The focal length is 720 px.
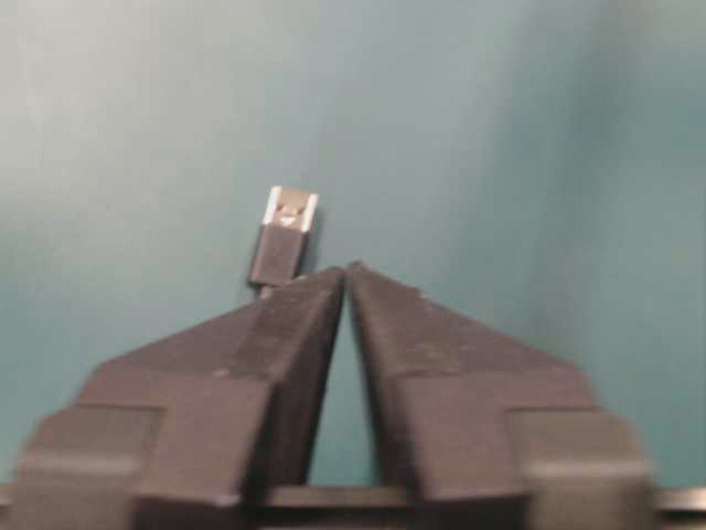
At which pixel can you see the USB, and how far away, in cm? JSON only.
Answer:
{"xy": [284, 236], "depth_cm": 19.9}

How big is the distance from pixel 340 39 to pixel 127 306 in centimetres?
11.5

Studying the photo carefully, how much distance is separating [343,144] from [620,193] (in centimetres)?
8.3

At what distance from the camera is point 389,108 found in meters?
0.225

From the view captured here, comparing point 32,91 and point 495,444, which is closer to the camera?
point 495,444

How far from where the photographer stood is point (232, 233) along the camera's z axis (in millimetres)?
204

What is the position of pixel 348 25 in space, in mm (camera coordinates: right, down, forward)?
(0, -85, 244)

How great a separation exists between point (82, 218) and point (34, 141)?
0.116 feet

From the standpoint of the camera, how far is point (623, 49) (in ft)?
0.779

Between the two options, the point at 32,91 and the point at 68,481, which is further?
the point at 32,91

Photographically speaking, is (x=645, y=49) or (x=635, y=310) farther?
(x=645, y=49)

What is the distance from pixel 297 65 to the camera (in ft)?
0.772

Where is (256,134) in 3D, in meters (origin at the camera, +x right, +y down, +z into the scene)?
(-0.029, -0.043, 0.221)

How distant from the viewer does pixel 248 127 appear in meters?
0.222

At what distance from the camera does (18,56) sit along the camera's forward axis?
24.0 centimetres

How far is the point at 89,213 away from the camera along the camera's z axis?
0.682 ft

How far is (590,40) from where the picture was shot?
24.0 centimetres

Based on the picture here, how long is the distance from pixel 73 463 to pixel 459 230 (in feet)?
0.491
